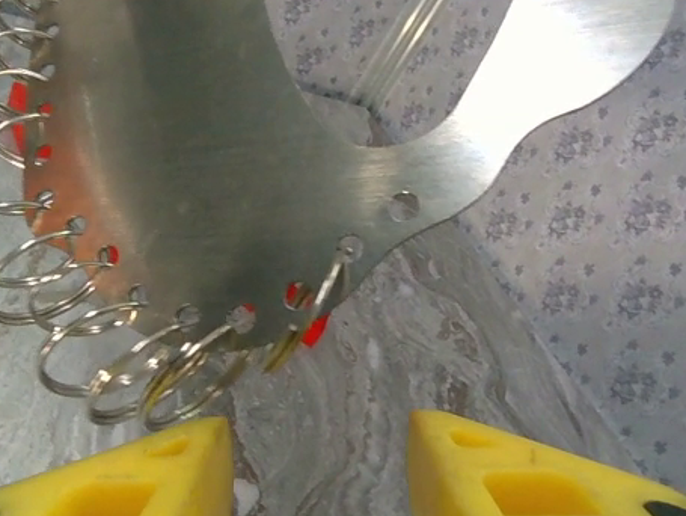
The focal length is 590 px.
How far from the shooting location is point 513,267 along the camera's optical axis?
0.727 meters

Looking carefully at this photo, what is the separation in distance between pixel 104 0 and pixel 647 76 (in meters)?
0.637

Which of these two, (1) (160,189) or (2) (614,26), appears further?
(1) (160,189)

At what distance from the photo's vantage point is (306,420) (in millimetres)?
408

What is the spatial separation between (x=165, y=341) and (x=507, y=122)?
0.065 metres

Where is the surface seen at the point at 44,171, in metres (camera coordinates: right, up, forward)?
(-0.062, 0.018, 0.118)

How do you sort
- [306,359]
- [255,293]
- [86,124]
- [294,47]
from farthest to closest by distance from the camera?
[294,47] → [306,359] → [86,124] → [255,293]

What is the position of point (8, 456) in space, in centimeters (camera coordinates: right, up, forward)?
(-16.8, -9.9, 29.1)

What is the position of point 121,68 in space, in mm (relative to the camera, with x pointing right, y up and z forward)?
(-44, 38, 113)

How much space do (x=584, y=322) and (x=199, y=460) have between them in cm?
64.7

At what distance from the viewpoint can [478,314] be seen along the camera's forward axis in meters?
0.629

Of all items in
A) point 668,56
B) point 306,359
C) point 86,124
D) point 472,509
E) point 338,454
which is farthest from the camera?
point 668,56

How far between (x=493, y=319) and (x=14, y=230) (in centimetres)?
46.4

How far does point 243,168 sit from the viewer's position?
0.097 meters

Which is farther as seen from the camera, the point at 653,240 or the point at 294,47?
the point at 294,47

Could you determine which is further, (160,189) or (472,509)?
(160,189)

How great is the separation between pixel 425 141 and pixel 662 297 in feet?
1.969

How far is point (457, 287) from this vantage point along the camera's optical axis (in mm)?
649

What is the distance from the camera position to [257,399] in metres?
0.399

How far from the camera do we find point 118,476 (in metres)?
0.072

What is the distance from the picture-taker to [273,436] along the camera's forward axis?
385 mm

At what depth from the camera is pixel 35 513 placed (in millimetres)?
64
